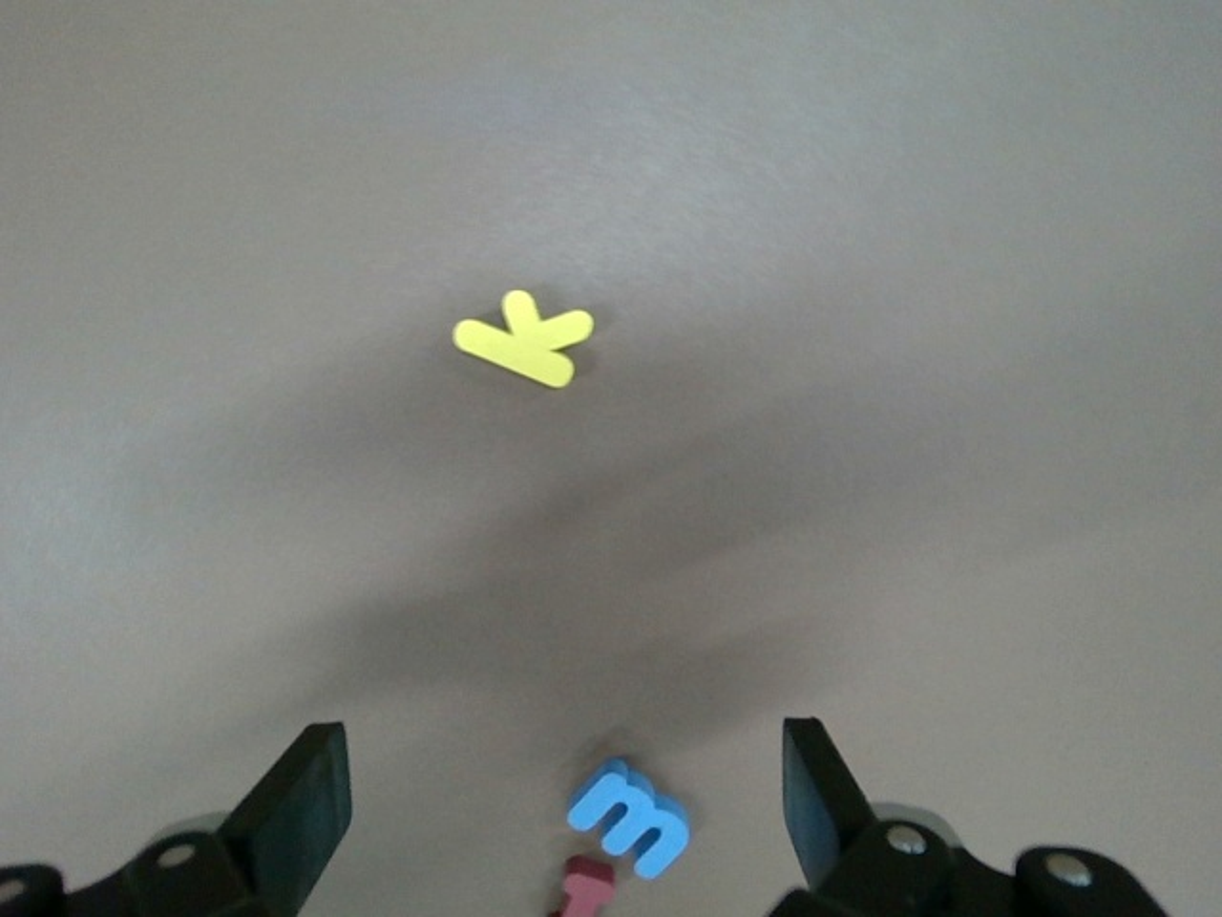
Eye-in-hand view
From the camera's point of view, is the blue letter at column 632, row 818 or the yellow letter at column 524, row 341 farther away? blue letter
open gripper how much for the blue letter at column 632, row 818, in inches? 1.0
